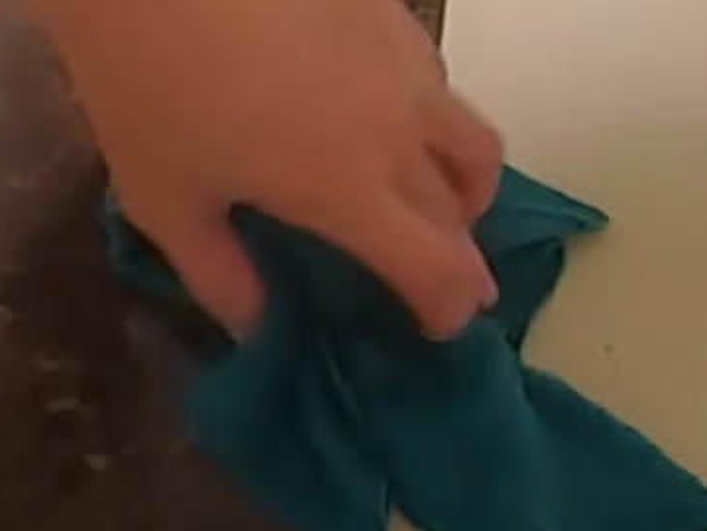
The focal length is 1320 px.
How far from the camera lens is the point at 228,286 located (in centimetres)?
38.1

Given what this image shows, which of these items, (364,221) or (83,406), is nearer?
(364,221)

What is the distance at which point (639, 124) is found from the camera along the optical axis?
1.491 feet

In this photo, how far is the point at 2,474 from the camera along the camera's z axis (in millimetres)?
416

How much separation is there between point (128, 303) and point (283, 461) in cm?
7.4

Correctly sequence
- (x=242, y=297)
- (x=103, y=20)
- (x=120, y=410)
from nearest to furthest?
(x=103, y=20)
(x=242, y=297)
(x=120, y=410)

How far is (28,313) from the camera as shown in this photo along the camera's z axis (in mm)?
433

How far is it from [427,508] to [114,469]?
100mm

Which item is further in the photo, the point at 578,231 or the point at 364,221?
the point at 578,231

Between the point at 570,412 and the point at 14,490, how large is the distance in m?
0.178

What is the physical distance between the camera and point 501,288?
1.404 ft

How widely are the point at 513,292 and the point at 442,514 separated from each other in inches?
3.05

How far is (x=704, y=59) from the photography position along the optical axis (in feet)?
1.529

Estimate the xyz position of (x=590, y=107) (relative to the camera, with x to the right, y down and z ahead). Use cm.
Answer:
(8.1, -5.4, 45.8)

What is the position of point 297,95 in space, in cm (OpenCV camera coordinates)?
(-1.5, -4.4, 34.6)

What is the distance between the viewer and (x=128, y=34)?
0.341 m

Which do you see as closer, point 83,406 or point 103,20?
point 103,20

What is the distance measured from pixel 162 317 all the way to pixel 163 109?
97 millimetres

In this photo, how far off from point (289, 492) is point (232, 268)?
0.077 meters

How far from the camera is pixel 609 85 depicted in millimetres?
461

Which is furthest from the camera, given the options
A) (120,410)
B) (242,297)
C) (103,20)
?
(120,410)

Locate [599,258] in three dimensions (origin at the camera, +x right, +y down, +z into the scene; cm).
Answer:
(8.1, -0.2, 43.7)

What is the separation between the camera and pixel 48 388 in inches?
16.72
